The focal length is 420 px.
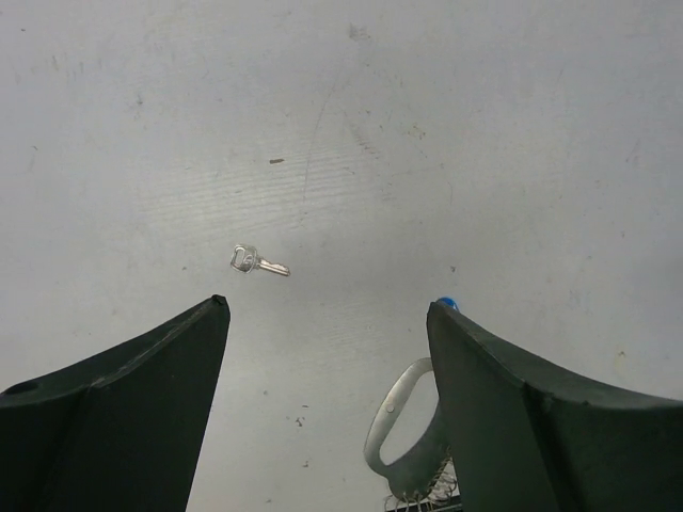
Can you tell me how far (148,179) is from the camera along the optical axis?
0.360 metres

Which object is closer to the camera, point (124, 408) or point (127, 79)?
point (124, 408)

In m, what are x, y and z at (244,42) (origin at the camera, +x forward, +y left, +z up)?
(0.354, 0.080, 0.186)

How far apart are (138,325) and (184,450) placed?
295mm

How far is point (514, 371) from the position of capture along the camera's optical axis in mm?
83

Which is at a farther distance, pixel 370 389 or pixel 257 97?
pixel 370 389

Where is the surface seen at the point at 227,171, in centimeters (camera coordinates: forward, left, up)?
(36.3, 9.6, 7.8)

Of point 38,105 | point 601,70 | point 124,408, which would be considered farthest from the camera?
point 601,70

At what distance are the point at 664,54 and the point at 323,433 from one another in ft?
1.527

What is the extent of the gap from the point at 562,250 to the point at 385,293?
171 millimetres

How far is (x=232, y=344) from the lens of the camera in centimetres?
37.8

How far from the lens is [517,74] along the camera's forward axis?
37.0 cm

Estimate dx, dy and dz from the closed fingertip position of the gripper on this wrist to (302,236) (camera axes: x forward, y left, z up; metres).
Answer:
(0.223, 0.027, 0.039)

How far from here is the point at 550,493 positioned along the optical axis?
0.215 ft

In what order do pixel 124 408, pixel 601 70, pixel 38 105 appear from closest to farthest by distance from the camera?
pixel 124 408, pixel 38 105, pixel 601 70

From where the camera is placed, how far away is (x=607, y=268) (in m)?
0.392

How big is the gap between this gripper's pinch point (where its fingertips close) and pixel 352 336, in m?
0.241

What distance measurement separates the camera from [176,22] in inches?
13.74

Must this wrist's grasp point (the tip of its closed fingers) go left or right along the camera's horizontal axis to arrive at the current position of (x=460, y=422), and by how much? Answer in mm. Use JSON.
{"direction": "right", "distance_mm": 36}

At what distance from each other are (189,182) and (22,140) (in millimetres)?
143

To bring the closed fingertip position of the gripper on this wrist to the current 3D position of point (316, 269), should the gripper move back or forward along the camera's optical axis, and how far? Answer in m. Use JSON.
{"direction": "forward", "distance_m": 0.226}

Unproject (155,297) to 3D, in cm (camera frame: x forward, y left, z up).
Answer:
(37.0, 16.3, -3.2)

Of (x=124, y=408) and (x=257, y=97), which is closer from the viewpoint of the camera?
(x=124, y=408)

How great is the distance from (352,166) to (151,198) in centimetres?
17.7

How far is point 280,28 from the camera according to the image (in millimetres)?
354

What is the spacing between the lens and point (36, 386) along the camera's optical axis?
0.246ft

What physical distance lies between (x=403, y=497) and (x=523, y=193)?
31.0 centimetres
